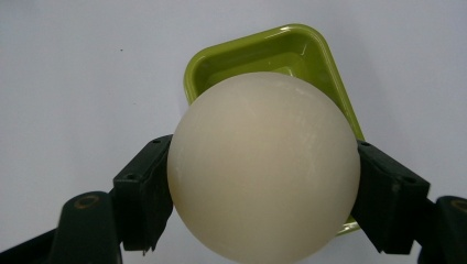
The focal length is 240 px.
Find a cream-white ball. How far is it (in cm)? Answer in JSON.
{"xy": [263, 168], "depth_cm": 7.1}
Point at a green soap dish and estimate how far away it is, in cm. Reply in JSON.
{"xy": [288, 51], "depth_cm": 16.4}
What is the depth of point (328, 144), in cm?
7.3
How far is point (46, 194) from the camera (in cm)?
17.3
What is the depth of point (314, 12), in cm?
18.7
